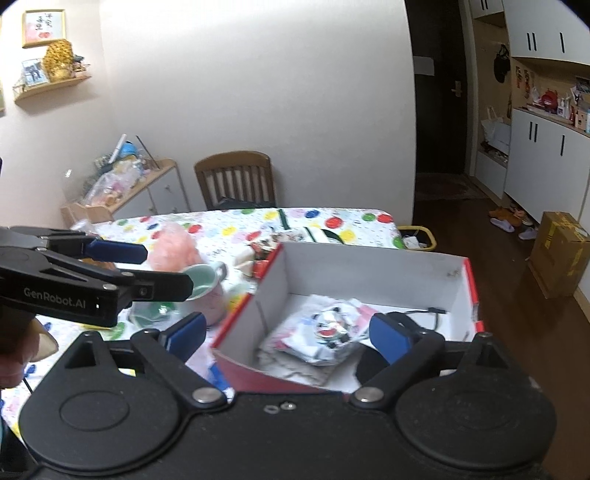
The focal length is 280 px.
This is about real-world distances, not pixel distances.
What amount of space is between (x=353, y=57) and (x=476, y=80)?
6.437 feet

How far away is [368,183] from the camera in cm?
129.8

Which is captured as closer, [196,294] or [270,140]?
[196,294]

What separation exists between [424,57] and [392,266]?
2733 millimetres

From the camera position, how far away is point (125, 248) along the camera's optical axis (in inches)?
8.12

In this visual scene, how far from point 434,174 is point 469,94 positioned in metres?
0.997

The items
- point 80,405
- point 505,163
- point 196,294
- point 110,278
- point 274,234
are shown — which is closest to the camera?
point 80,405

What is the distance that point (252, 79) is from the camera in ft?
3.546

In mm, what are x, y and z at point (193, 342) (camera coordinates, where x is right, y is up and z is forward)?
(-46, -44, 122)

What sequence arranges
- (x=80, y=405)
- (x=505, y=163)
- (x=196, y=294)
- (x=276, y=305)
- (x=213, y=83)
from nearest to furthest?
(x=80, y=405) < (x=276, y=305) < (x=196, y=294) < (x=213, y=83) < (x=505, y=163)

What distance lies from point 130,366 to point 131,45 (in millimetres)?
1633

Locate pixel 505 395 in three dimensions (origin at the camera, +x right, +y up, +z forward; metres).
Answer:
(0.057, -0.038, 0.048)

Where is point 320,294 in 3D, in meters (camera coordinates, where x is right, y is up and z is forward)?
(0.050, -0.067, 0.427)

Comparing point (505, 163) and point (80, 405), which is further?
point (505, 163)

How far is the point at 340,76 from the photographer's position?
102.8 cm

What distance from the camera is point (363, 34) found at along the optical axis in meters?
0.894

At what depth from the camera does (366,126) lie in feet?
3.743

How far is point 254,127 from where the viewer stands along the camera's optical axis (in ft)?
3.986

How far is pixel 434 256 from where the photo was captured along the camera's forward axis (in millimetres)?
324

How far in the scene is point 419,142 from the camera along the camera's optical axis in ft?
7.955

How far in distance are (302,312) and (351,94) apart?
1081mm

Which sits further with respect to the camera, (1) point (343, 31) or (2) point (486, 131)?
(2) point (486, 131)

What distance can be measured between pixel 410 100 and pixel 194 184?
118.8 cm
